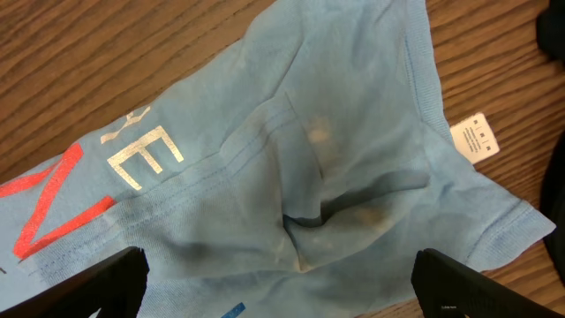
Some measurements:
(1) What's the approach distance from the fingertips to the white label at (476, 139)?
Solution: 8.9 cm.
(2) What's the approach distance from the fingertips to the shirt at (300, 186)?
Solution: 6.6 cm.
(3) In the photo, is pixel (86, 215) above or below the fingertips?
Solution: Above.
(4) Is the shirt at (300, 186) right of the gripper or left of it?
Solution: Right.
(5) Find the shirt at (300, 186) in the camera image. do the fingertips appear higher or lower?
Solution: Lower.
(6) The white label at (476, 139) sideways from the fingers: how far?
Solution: 11.7 cm right.
